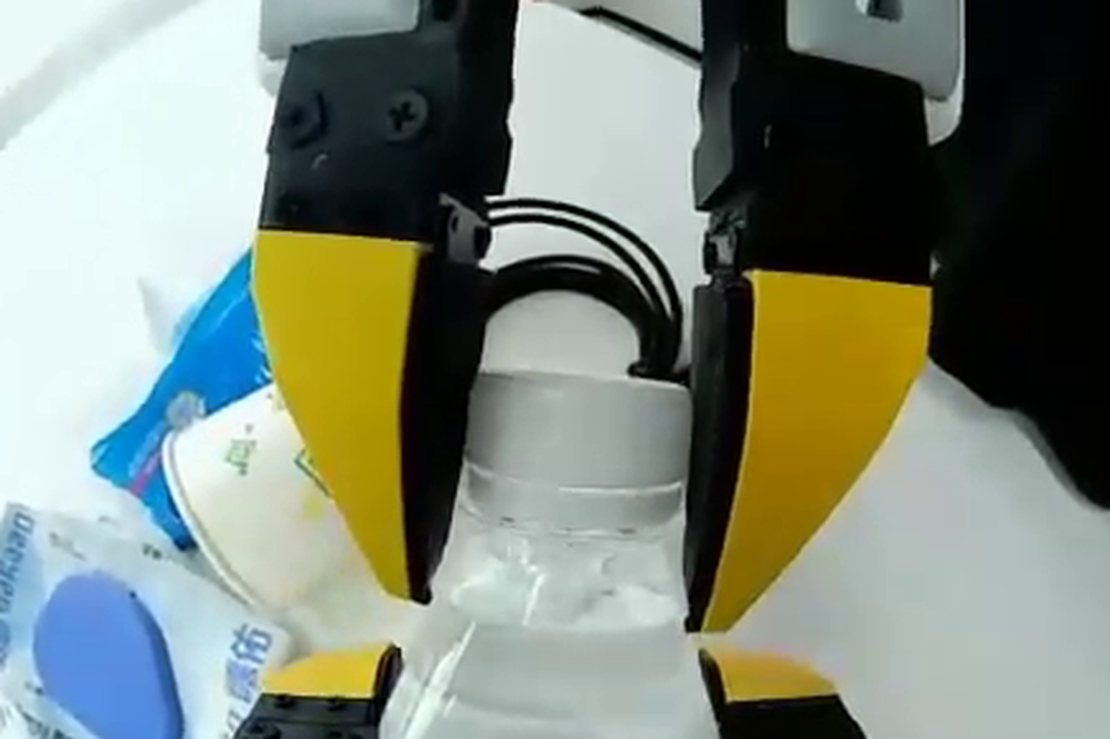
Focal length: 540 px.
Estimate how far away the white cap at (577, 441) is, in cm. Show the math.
Real size ~ 1.5 cm
Edge pixels: (575, 487), (581, 376)
Size in pixels = sqrt((581 - 575)**2 + (487 - 376)**2) = 111 px
Depth = focal length * real size / size in pixels = 540 * 1.5 / 111 = 7.3 cm
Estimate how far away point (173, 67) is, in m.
0.59
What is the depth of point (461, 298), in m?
0.07
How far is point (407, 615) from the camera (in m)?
0.18
